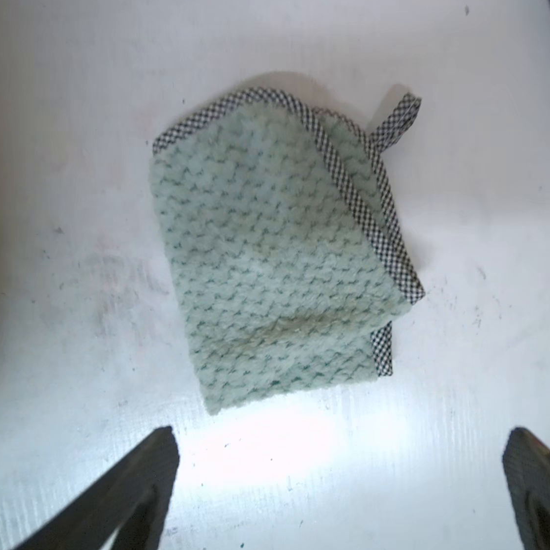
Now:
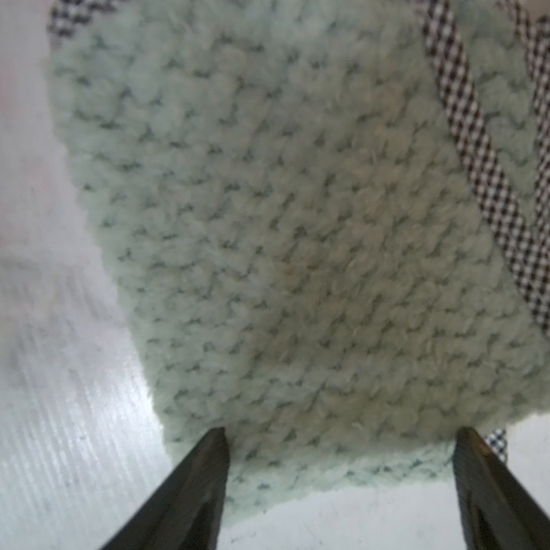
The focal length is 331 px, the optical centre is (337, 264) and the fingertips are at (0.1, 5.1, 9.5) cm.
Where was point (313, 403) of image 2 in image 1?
[274, 325]
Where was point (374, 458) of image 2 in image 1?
[307, 349]
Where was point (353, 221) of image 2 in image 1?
[290, 224]
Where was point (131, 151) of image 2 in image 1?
[186, 194]
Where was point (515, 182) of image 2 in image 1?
[370, 204]
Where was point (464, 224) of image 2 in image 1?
[346, 225]
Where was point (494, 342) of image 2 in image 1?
[368, 284]
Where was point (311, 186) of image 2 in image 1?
[270, 208]
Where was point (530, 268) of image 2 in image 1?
[380, 244]
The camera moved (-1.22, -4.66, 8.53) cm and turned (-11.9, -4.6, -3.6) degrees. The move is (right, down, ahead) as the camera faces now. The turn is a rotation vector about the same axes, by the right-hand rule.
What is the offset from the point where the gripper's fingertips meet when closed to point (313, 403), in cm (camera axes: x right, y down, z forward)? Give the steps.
Same point in image 1: (274, 325)
Lens distortion: small
Corrected for the turn = (274, 325) rotated by (11.9, 4.6, 3.6) degrees = (301, 252)
Disparity in y = 252 - 403 = -151 px
Pixels from centre = 252 - 264 = -12 px
Depth = (focal length * move down - pixels from centre * move ahead) / disparity = (331 * (-4.66) - (-12) * 8.53) / (-151) = (-1542.46 - (-102.36)) / (-151) = -1440.1 / (-151) = 9.5 cm
Right of the camera: about -0.7 cm
Down from the camera: about 3.7 cm
From the fingertips = (right, down, depth) - fingertips = (-0.7, 3.7, 9.5) - (0.1, 5.1, 9.5) = (-0.8, -1.4, 0.0) cm
Between the fingers? maybe
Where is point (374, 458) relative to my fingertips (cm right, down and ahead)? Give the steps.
Same point in image 1: (307, 349)
Lens distortion: small
Corrected for the turn = (307, 349) rotated by (11.9, 4.6, 3.6) degrees = (331, 277)
Disparity in y = 277 - 458 = -181 px
Pixels from centre = 277 - 264 = 13 px
Depth = (focal length * move down - pixels from centre * move ahead) / disparity = (331 * (-4.66) - 13 * 8.53) / (-181) = (-1542.46 - 110.89) / (-181) = -1653.35 / (-181) = 9.1 cm
Right of the camera: about 1.0 cm
Down from the camera: about 5.0 cm
From the fingertips = (right, down, depth) - fingertips = (1.0, 5.0, 9.1) - (0.1, 5.1, 9.5) = (0.9, -0.1, -0.4) cm
Between the fingers? yes
